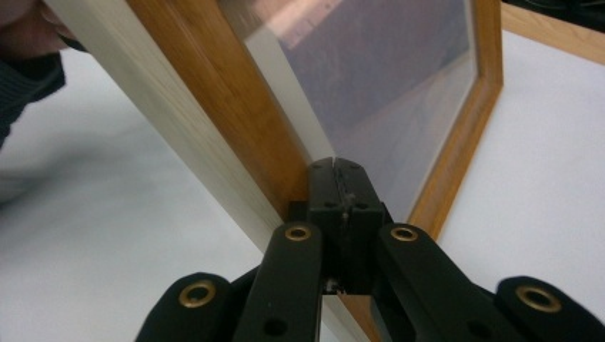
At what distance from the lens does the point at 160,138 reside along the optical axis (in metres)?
0.279

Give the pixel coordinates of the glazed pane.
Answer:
[378, 79]

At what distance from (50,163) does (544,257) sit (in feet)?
1.257

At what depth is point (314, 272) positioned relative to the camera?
0.060 meters

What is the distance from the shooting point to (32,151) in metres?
0.283

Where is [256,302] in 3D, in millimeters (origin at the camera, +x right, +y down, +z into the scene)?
(-8, 23, 53)

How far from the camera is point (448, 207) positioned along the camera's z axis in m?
0.212

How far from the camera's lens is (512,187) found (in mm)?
218

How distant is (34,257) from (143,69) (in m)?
0.228

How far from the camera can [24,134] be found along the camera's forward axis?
298 mm

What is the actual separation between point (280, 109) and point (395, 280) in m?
0.068

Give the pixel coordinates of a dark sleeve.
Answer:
[23,79]

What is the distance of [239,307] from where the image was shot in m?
0.062

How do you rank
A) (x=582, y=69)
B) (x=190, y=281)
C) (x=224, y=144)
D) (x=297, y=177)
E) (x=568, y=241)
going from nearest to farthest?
(x=190, y=281) < (x=224, y=144) < (x=297, y=177) < (x=568, y=241) < (x=582, y=69)

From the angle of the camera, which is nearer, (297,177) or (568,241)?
(297,177)

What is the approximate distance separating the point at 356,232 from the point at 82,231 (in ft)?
0.756

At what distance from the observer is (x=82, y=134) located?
0.955ft

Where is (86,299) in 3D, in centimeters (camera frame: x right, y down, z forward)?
(-13.7, 8.2, 19.5)

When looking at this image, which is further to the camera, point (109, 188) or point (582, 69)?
point (582, 69)
